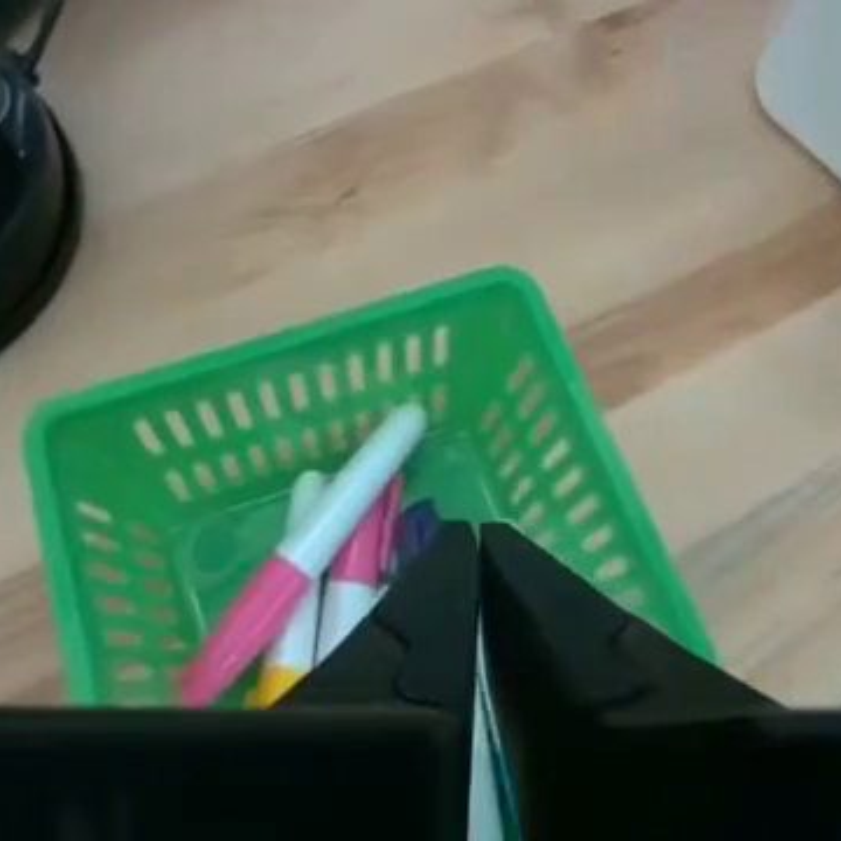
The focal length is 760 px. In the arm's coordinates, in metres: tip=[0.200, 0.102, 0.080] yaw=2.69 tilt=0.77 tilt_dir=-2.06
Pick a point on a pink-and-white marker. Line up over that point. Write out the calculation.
Pink-and-white marker: at (304, 564)
Where the gripper would land: (439, 652)
Gap right in the image ~ -0.032 m
Gap up in the image ~ 0.016 m
Image right, in the arm's axes = (cos(yaw), sin(yaw)) = (cos(2.69), sin(2.69)) = (-0.900, 0.436)
Image up, in the arm's axes = (-sin(yaw), cos(yaw)) = (-0.436, -0.900)
Move = gap right * image right + gap up * image up = -0.032 * (-0.900, 0.436) + 0.016 * (-0.436, -0.900) = (0.022, -0.028) m
Target = tip + move = (0.200, 0.102) + (0.022, -0.028) = (0.222, 0.074) m
Length of the move = sqrt(0.022**2 + (-0.028)**2) = 0.036 m
Lined up already (within 0.02 m)? 0.036 >= 0.02, so no
